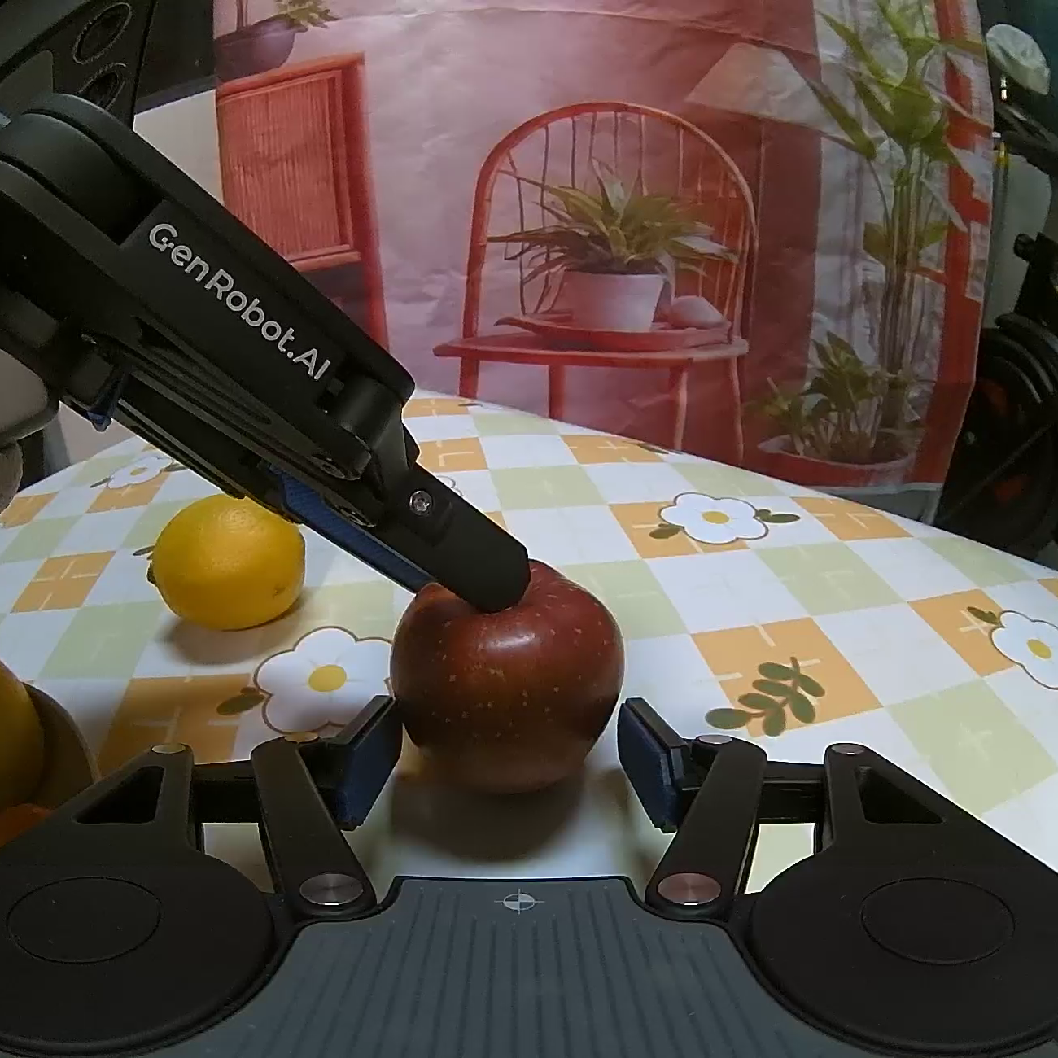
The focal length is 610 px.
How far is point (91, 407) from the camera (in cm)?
9.8
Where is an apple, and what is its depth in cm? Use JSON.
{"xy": [506, 692], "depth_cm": 11.9}
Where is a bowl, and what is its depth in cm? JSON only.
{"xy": [63, 745], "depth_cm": 14.3}
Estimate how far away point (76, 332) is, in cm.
8.7
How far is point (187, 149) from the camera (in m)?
0.795
